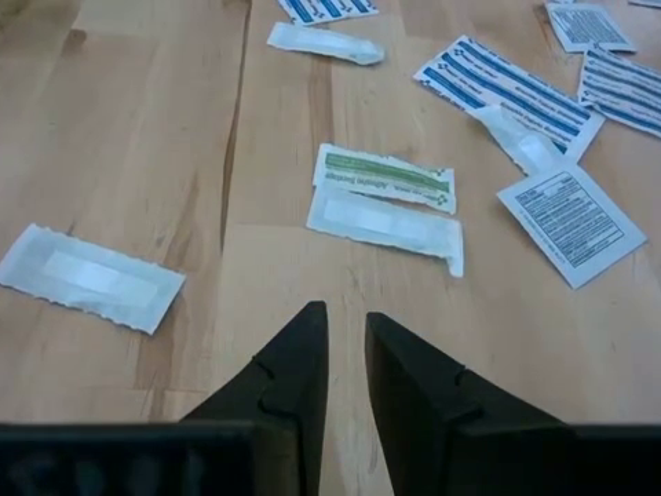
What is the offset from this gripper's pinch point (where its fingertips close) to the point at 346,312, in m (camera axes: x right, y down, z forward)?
(0.002, 0.002, 0.047)

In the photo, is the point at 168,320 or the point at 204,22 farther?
the point at 204,22

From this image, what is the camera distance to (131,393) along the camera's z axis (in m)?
0.13

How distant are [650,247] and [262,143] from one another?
6.73 inches

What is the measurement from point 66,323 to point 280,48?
0.547 ft

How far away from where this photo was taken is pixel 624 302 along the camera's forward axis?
0.18 metres

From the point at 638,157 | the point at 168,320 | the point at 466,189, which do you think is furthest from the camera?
the point at 638,157

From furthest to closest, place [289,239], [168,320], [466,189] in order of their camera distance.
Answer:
[466,189] > [289,239] > [168,320]

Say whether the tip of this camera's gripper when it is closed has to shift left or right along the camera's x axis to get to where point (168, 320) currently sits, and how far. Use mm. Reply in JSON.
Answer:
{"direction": "left", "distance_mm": 57}

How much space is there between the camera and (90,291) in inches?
5.70

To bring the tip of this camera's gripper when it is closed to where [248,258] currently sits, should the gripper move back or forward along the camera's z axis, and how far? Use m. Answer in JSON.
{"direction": "forward", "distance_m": 0.052}

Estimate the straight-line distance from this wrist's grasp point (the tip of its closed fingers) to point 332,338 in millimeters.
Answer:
42

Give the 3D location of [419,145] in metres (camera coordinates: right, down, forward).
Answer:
(0.040, -0.047, 0.207)

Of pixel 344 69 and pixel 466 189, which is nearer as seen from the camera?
pixel 466 189

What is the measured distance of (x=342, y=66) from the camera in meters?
0.23

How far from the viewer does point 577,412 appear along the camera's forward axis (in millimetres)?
151

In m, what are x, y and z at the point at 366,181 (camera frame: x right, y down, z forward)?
(0.015, -0.028, 0.189)

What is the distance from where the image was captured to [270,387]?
0.219 ft

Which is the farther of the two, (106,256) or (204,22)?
(204,22)

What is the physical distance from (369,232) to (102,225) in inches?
3.95

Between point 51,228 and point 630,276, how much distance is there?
224 mm

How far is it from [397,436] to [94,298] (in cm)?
11.1

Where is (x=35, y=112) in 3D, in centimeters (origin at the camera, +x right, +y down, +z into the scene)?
(-12.6, -5.8, 18.2)

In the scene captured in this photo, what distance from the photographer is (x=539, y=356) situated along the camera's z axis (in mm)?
160

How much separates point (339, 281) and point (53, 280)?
9.8cm

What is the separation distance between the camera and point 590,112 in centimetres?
23.9

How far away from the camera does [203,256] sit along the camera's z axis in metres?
0.16
